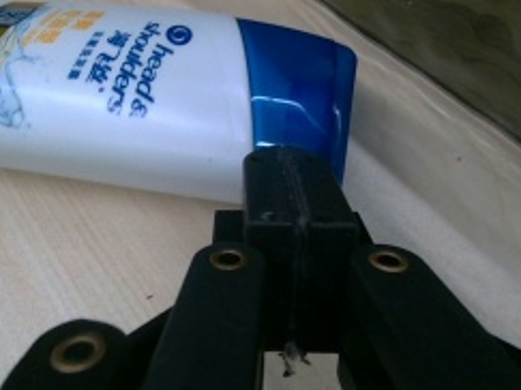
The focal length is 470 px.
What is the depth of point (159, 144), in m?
0.119
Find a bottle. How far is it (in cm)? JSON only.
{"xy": [50, 91], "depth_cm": 12.1}
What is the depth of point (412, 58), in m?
0.146
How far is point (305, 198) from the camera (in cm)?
8.0
